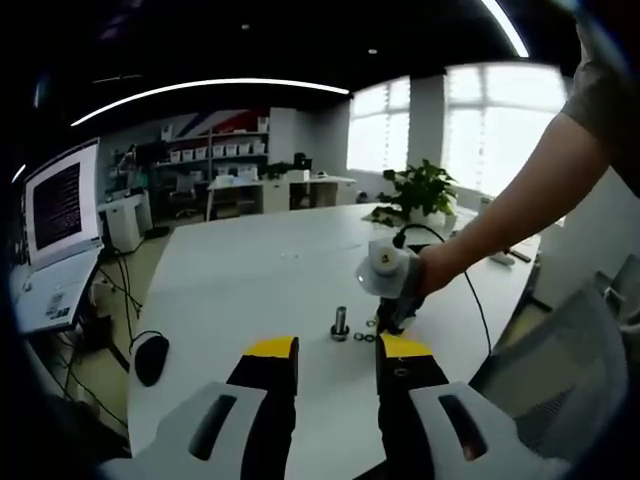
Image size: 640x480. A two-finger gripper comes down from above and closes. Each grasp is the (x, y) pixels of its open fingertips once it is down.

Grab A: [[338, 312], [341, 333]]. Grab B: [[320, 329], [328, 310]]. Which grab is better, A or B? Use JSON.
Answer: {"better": "A", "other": "misses"}

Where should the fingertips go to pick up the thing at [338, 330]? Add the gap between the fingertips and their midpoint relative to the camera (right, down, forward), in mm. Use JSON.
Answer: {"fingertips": [[324, 322], [355, 320]], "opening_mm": 57, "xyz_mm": [12, 135, 358]}

